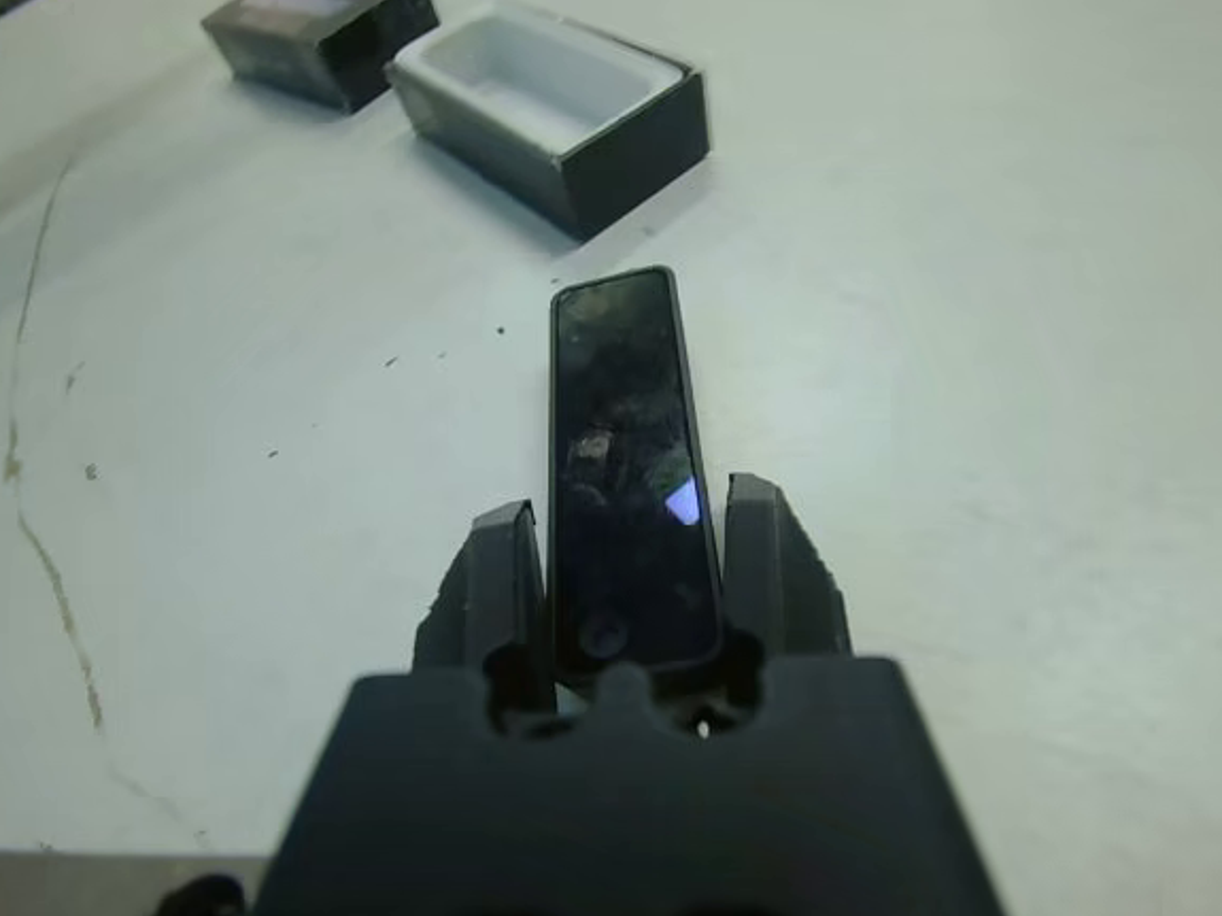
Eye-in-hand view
the box @ x=598, y=156 - width:
51 millimeters
range to the box @ x=598, y=156:
157 millimeters
